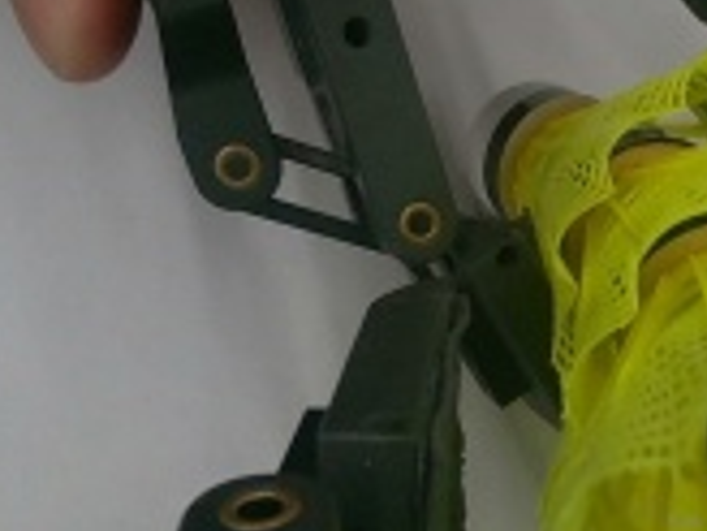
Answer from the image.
### The spot at pixel <234, 304> and the spot at pixel <239, 252>: distance (millimetres)? No need to be exact. Just the number.
10

### Let me know how far beyond the spot at pixel <411, 464> the spot at pixel <484, 53> sits along the viewing direction. Use millimetres. No need to be exact. Just the number.
127

### Give the depth of the spot at pixel <234, 304> relative to the camera. Use millimetres. No need to be exact. Just the number.
171

### Nearer to camera: the spot at pixel <153, 174>, or the spot at pixel <234, 45>?
spot at pixel <234, 45>

### Give me the range from the camera to the spot at pixel <239, 252>. Use millimetres. No need to be exact. Just the number.
176

### Checking: how far is the spot at pixel <450, 79> from my camera right now (millimetres)? No need to be exact. Just the number.
193

### What's the spatial distance between the spot at pixel <153, 174> and the spot at pixel <450, 79> (millimetres)? No need to be exact. Just the number.
61

